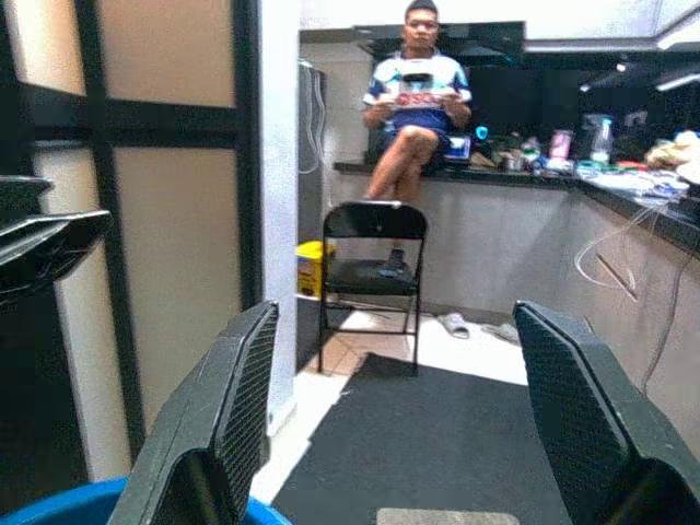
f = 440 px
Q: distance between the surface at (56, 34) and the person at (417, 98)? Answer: about 1.346 m
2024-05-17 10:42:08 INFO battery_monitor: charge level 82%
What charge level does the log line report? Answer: 82%
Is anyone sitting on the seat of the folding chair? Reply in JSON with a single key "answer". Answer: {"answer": "no"}
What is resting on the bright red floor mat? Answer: The floor mat is dark grey, not red.
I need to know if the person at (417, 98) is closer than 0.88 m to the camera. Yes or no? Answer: no
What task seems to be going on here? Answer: Unclear; perhaps testing or operating the gripper
